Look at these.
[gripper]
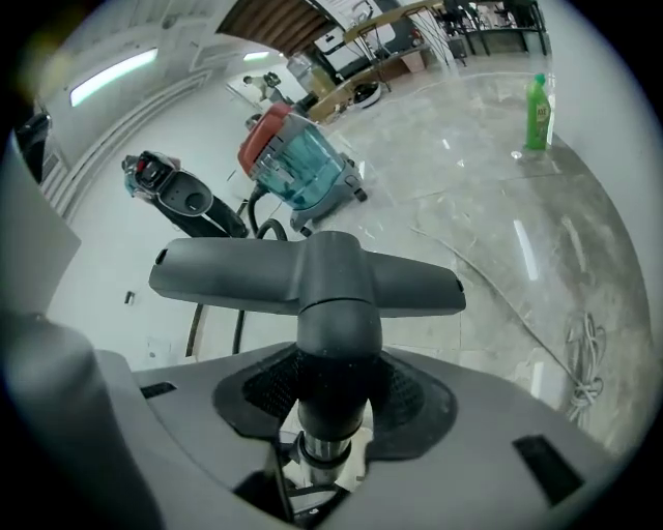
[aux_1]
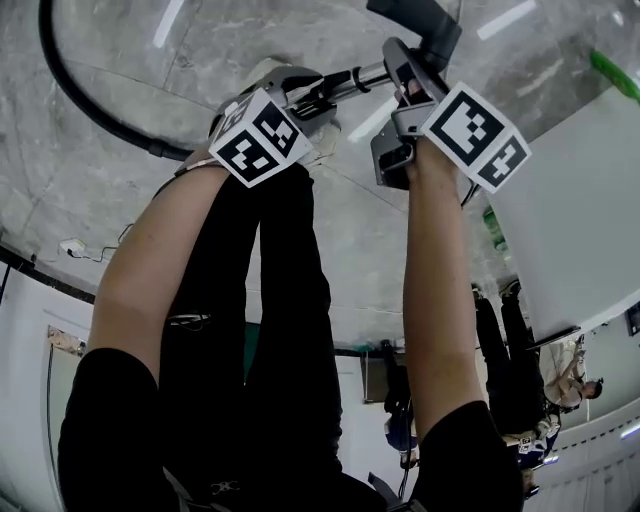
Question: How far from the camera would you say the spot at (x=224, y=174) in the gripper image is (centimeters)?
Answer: Around 207.4 centimeters.

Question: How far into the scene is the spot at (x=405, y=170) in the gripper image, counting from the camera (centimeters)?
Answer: Its depth is about 47.8 centimeters.

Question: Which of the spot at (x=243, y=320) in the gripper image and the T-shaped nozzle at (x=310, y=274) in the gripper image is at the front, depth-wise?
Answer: The closer one is the T-shaped nozzle at (x=310, y=274) in the gripper image.

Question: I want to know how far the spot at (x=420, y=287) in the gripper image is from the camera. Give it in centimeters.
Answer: I'd estimate 10.6 centimeters.

